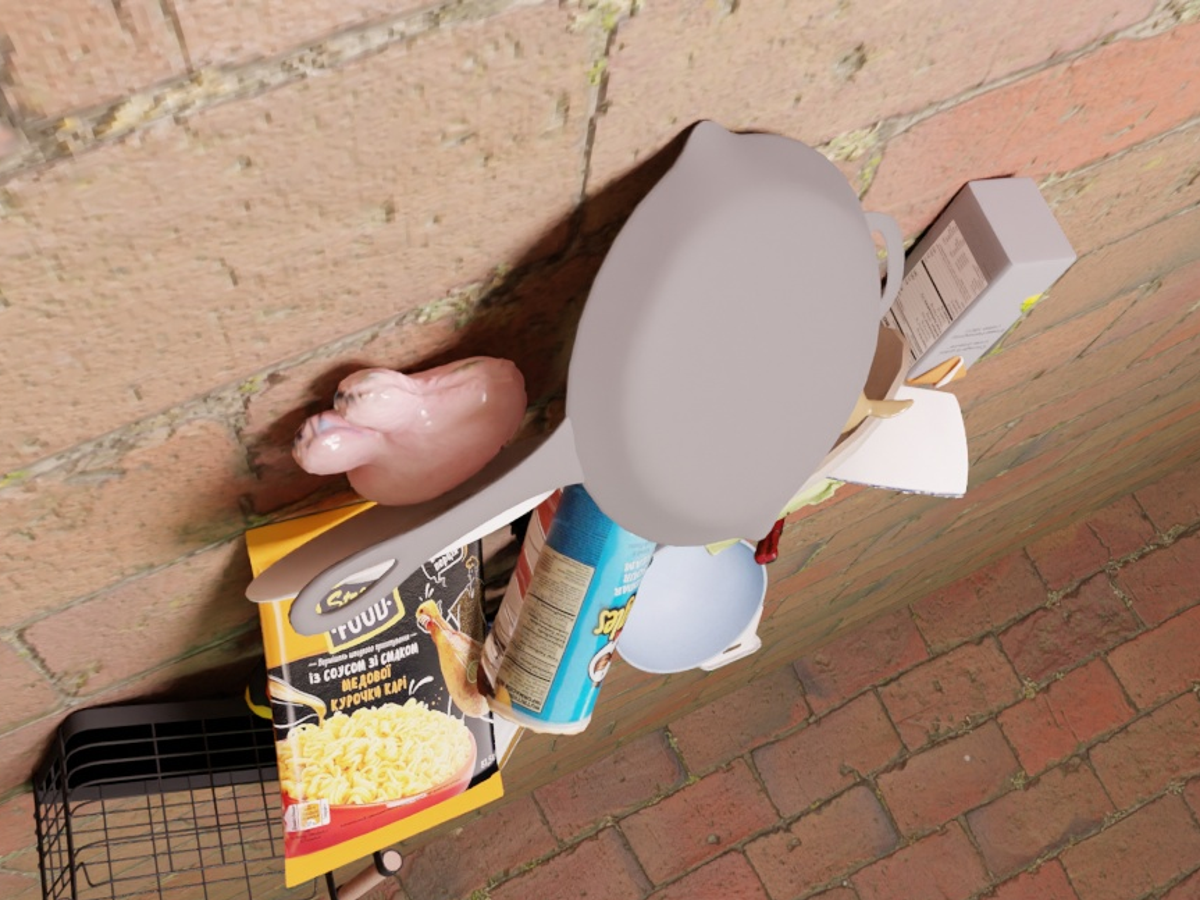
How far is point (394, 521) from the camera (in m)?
0.638
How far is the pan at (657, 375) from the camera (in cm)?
55.8
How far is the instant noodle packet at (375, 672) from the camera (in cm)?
77.3
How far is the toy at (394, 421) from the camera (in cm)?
61.0
